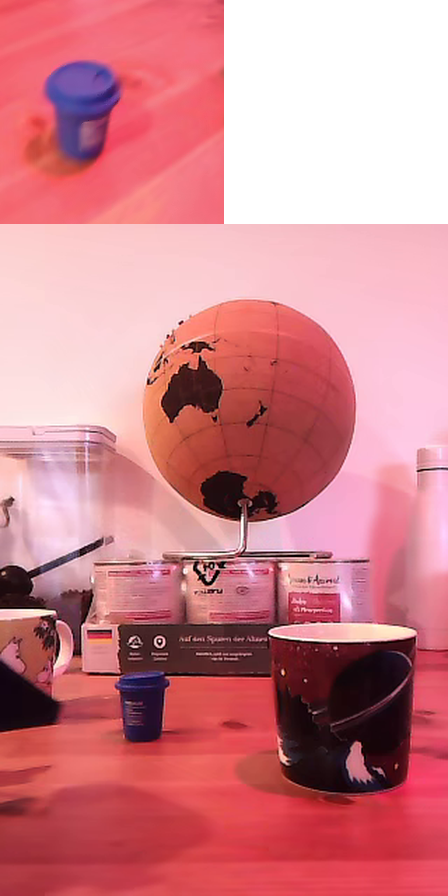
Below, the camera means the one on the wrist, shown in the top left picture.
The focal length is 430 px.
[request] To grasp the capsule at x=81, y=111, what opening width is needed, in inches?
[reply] roughly 1.1 inches
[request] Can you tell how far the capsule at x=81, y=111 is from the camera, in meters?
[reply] roughly 0.187 meters
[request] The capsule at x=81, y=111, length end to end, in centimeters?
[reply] roughly 4.8 centimeters
